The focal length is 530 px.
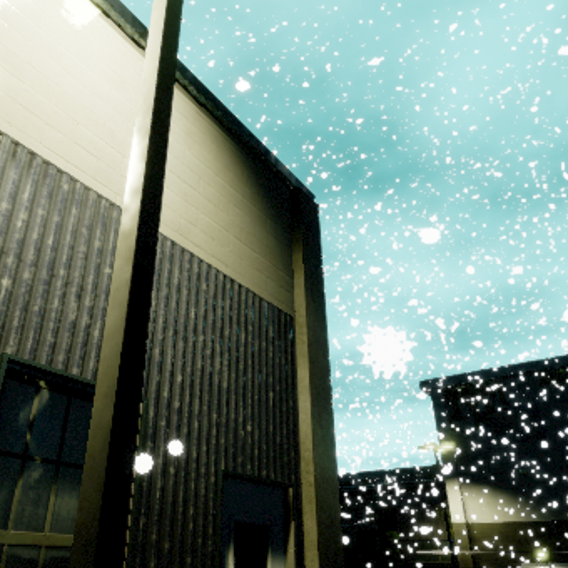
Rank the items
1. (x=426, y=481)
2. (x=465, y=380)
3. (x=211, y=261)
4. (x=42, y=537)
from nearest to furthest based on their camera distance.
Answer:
(x=42, y=537)
(x=211, y=261)
(x=465, y=380)
(x=426, y=481)

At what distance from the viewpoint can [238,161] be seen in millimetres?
8203

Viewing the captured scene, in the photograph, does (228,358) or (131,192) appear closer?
(131,192)

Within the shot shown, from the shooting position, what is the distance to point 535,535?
38.4 m

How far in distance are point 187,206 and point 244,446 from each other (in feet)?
10.0

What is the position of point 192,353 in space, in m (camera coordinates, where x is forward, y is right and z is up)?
(6.07, -1.07, -0.78)

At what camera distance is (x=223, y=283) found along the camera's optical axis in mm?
6962

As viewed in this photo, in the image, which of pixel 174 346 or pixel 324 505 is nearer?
pixel 174 346

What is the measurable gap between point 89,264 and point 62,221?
1.59ft

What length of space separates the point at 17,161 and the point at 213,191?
3.05 meters

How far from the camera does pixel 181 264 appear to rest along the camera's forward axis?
6314 millimetres

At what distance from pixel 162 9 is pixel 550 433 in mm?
43101

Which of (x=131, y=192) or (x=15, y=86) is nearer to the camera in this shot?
(x=131, y=192)

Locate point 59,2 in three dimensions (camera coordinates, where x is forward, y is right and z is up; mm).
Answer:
(5688, -2523, 3143)

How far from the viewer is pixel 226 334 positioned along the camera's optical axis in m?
6.72

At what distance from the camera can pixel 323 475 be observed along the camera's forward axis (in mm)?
7448

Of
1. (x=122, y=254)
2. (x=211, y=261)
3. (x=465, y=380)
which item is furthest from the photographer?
(x=465, y=380)

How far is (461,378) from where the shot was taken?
4398cm

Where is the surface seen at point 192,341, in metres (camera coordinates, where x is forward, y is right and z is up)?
(6.12, -1.08, -0.66)

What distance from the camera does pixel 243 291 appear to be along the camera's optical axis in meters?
7.33

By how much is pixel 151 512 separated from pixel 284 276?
437 centimetres

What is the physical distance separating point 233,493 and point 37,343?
3.05 m

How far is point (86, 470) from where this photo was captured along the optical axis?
101 inches
